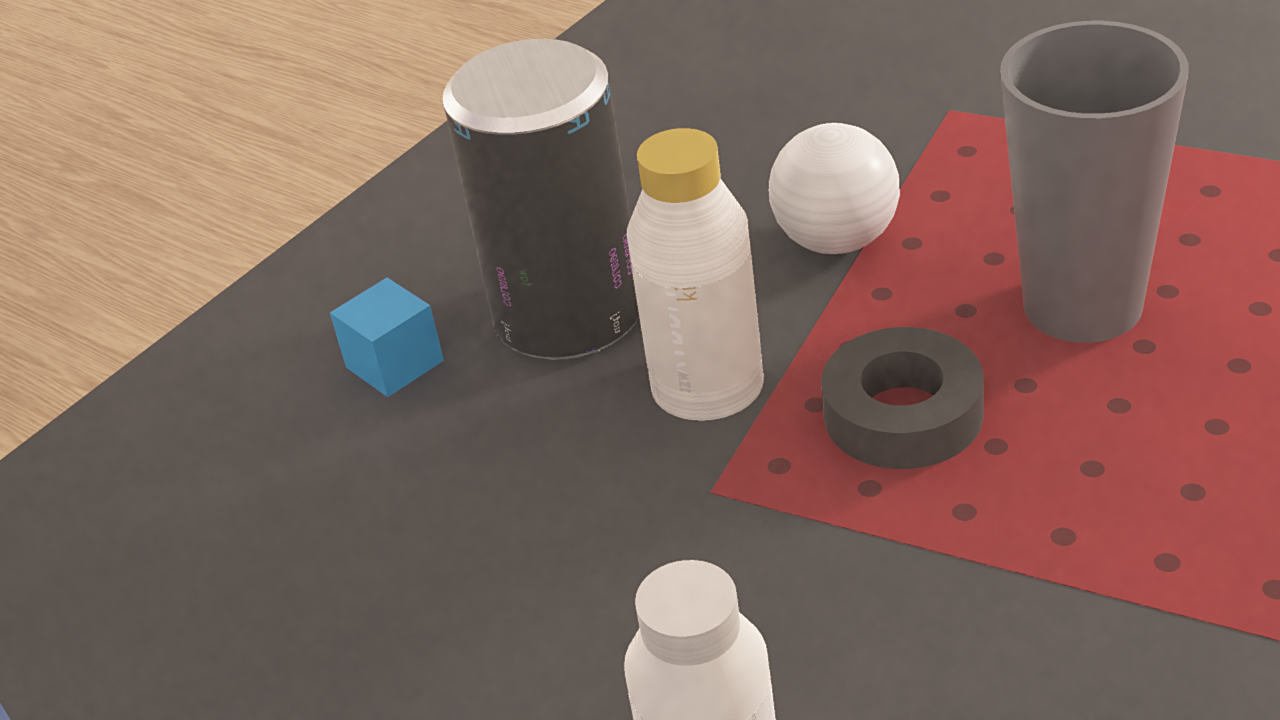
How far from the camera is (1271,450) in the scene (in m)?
0.678

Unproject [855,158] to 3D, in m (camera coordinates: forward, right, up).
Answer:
(0.765, 0.091, 0.085)

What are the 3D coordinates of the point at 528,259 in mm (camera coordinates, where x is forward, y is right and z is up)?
(731, -45, 41)

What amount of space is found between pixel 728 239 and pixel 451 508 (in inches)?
5.95

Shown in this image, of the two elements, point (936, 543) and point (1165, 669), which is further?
point (936, 543)

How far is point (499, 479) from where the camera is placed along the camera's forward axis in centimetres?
71.8

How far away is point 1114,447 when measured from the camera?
689 mm

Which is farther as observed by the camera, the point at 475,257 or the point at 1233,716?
the point at 475,257

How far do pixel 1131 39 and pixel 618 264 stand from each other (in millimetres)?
221

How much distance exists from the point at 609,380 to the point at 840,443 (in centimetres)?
10.7

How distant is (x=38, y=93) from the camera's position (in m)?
2.559

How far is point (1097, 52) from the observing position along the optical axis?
710 millimetres

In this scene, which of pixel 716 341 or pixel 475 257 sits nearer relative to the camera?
pixel 716 341

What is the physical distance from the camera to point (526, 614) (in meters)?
0.662

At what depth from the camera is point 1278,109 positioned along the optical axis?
845 mm

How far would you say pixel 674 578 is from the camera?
54.1 centimetres

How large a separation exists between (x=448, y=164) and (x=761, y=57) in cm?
17.3

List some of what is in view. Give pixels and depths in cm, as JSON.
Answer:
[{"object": "bottle", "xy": [694, 280], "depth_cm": 68.4}, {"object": "ball", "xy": [834, 188], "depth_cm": 76.2}]
